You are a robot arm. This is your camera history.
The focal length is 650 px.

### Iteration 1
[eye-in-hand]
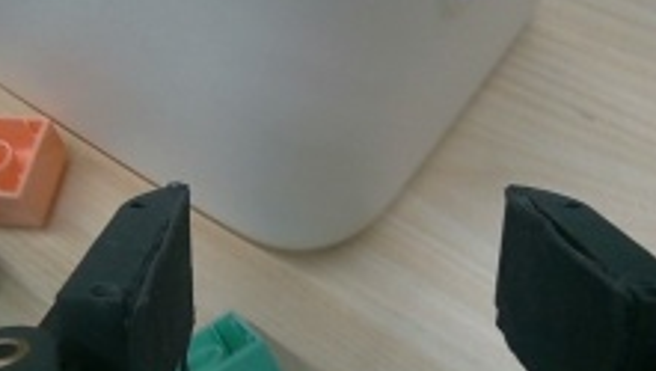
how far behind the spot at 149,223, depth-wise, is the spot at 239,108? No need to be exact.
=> 0.06 meters
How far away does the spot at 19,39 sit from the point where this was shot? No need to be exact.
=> 0.19 meters

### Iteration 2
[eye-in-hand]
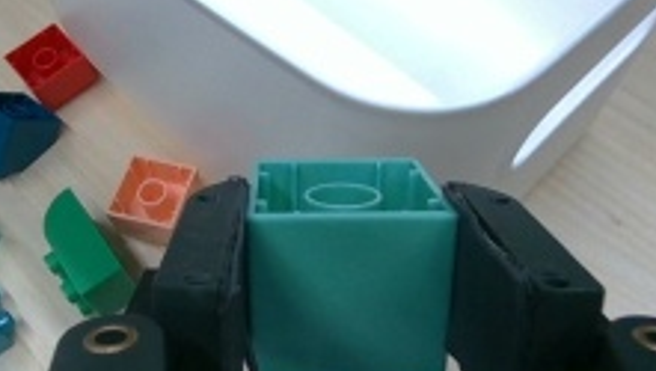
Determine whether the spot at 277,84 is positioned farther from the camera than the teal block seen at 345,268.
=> yes
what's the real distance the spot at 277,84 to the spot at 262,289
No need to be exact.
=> 0.08 meters
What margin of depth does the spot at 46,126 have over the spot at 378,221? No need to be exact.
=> 0.22 meters

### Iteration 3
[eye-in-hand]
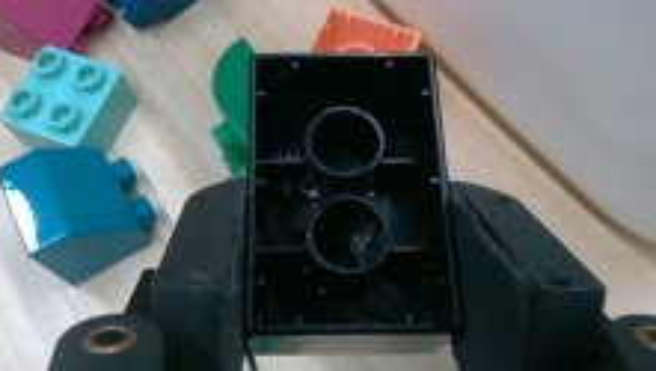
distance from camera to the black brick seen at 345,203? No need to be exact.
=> 0.11 meters
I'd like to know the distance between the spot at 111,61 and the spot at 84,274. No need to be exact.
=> 0.08 meters
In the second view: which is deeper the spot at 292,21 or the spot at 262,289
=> the spot at 292,21

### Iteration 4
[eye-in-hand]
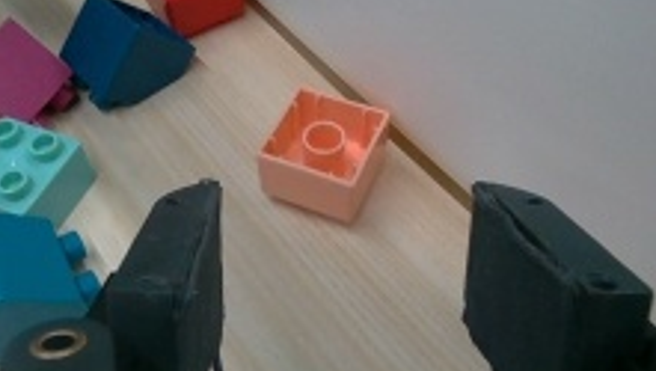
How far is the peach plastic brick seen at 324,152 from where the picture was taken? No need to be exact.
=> 0.19 meters
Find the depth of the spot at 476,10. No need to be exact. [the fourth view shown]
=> 0.15 meters
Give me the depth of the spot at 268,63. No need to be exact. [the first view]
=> 0.13 meters
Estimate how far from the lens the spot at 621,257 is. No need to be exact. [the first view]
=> 0.08 meters
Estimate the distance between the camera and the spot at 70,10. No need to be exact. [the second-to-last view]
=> 0.23 meters
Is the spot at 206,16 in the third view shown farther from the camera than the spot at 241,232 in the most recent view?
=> yes
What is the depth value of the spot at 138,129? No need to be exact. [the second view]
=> 0.32 meters
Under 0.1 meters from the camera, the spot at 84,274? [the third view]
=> no
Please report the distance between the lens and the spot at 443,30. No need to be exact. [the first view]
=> 0.15 meters
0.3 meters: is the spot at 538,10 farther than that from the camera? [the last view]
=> no
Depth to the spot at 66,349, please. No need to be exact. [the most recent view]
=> 0.07 meters
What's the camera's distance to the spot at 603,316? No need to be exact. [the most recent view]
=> 0.07 meters
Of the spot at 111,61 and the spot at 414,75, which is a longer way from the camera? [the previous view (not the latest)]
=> the spot at 111,61
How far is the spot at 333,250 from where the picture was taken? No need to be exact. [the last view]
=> 0.20 meters
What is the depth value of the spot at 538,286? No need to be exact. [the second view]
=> 0.07 meters
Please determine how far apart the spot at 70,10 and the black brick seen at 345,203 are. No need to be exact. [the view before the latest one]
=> 0.17 meters
